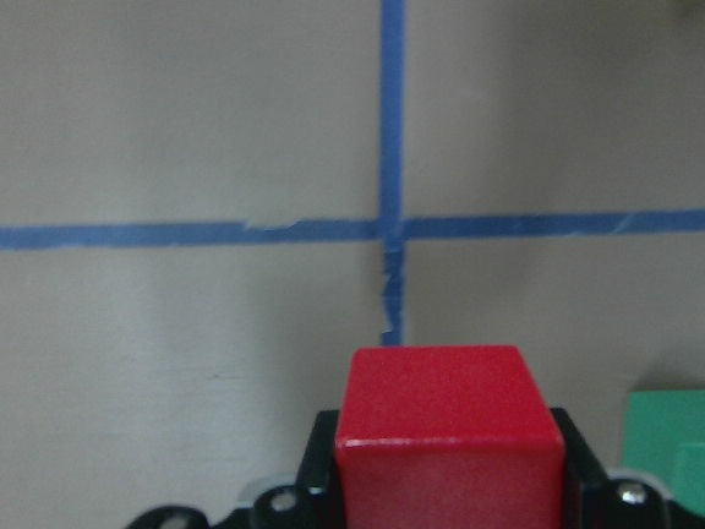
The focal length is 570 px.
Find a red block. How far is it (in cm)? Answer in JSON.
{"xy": [449, 442], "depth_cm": 12.6}
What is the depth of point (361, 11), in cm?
23.0
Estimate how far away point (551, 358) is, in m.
0.262
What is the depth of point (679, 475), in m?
0.223
